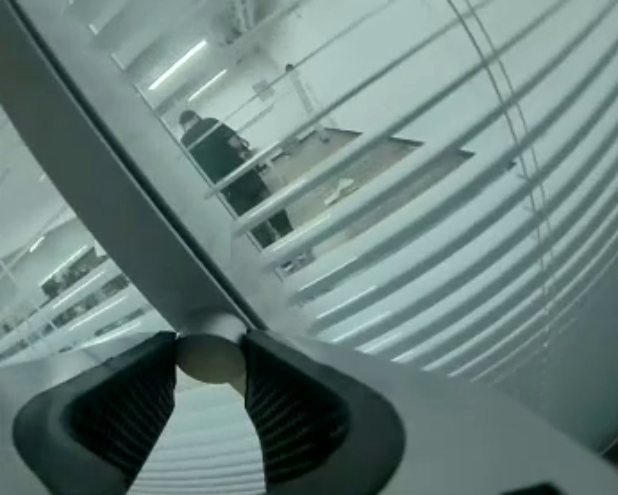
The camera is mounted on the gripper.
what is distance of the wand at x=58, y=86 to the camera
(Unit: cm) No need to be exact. 5 cm
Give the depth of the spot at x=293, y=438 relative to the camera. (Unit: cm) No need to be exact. 8 cm
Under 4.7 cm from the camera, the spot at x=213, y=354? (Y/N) N
